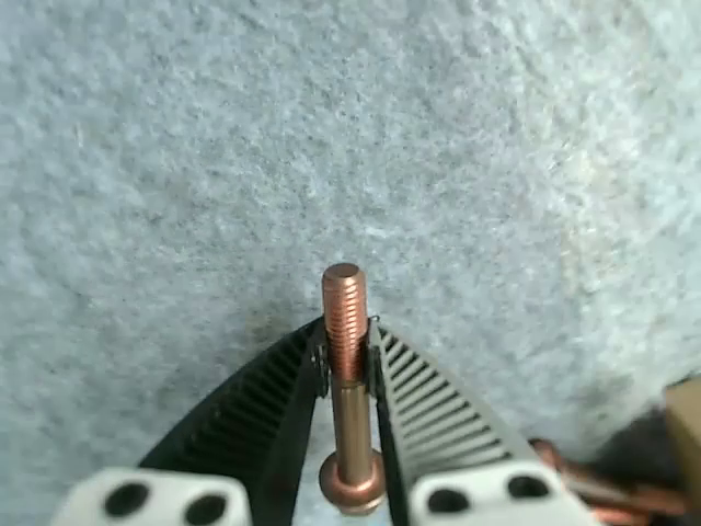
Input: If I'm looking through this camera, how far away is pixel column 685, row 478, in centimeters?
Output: 17.1 cm or so.
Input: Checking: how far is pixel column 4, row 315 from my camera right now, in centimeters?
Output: It's roughly 13.7 cm from the lens.
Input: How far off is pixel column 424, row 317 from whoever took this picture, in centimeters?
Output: About 15.0 cm from the camera.
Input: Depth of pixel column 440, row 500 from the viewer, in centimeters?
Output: The camera is 7.5 cm from pixel column 440, row 500.
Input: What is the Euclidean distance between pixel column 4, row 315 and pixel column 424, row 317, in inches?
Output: Straight line: 4.7 in.
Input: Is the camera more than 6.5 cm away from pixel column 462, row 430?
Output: yes
